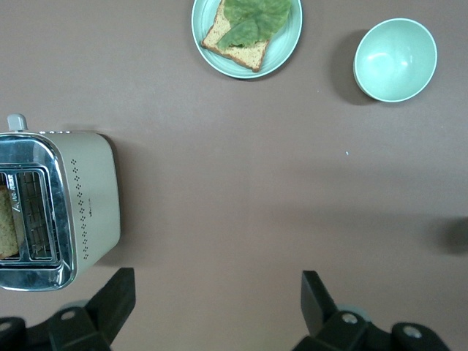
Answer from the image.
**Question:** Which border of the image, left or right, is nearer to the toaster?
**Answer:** left

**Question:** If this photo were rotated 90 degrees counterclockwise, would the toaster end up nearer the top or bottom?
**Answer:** bottom

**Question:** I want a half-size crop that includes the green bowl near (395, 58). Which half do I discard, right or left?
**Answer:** left

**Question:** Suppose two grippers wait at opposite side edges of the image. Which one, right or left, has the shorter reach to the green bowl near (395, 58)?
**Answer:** right

